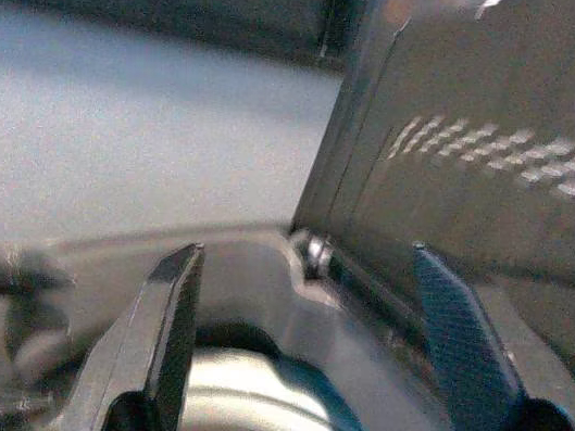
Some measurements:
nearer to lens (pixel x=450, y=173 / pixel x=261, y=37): Pixel x=450, y=173
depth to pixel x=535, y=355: 7.6 centimetres
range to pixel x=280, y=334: 40.0 centimetres
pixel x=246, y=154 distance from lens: 58.9 centimetres
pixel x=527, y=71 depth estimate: 27.0 centimetres
